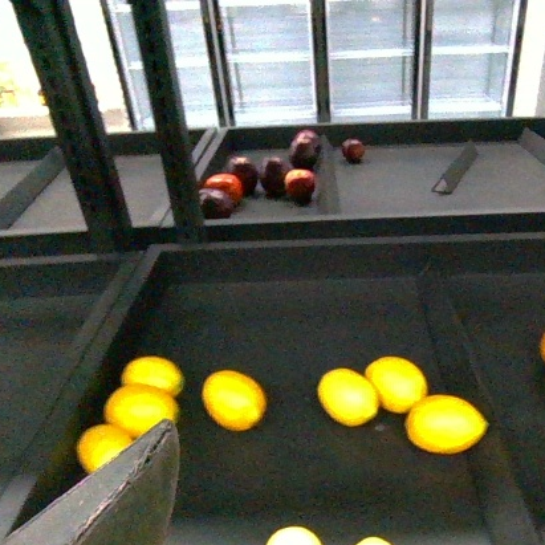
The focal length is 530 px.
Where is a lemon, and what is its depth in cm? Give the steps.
Location: (446, 423)
Edge pixels: (420, 400), (467, 448)
Size in pixels = √((467 - 420)² + (448 - 400)²) = 67 px
Real size ≈ 7.9 cm
Distance from the camera = focal length × real size / size in pixels = 530 × 7.9 / 67 = 62.5 cm
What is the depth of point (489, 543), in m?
0.535
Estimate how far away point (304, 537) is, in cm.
50.4
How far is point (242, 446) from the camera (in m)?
0.663
